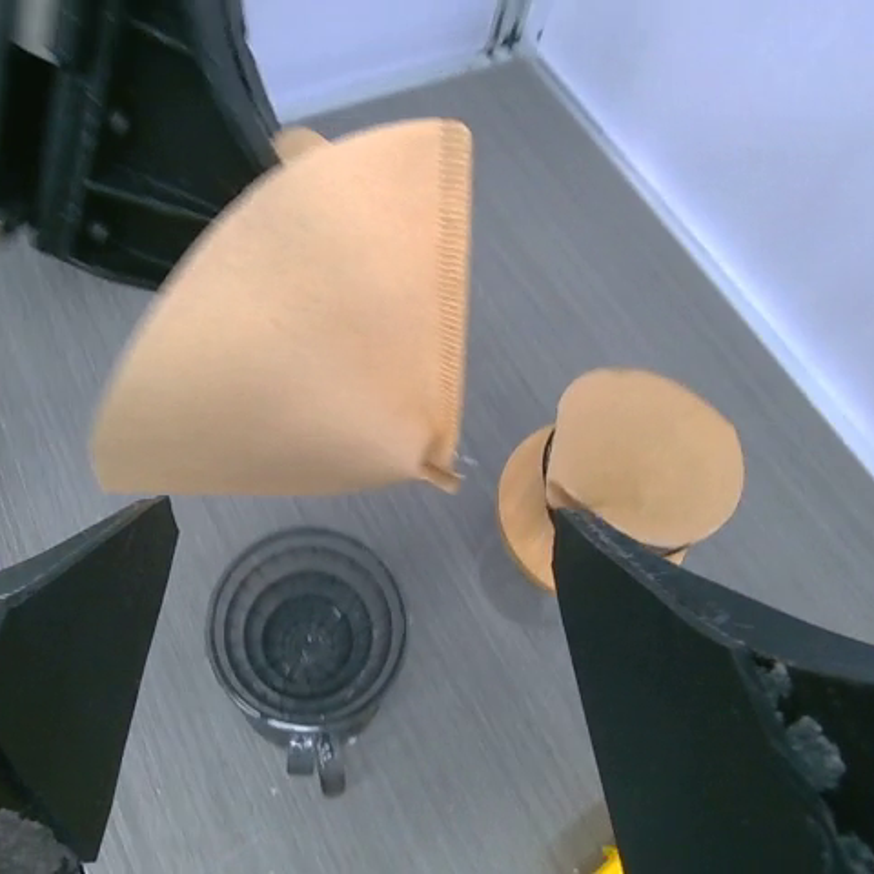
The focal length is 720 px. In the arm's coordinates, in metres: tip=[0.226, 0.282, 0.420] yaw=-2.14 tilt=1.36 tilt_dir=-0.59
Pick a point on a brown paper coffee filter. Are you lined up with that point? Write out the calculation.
Brown paper coffee filter: pixel (290, 365)
Going straight down, the gripper lands at: (327, 697)
Error right in the picture ≈ -0.017 m
Error up in the picture ≈ 0.045 m
Picture right, in the arm's axes = (cos(yaw), sin(yaw)) = (cos(-2.14), sin(-2.14)) = (-0.539, -0.842)
Picture up, in the arm's axes = (-sin(yaw), cos(yaw)) = (0.842, -0.539)
Move = error right × picture right + error up × picture up = -0.017 × (-0.539, -0.842) + 0.045 × (0.842, -0.539) = (0.047, -0.010) m
New position = tip + move = (0.226, 0.282) + (0.047, -0.010) = (0.273, 0.272) m
Length of the move = √(0.047² + (-0.010)²) = 0.048 m
Lined up (within 0.02 m)? 0.048 ≥ 0.02, so no
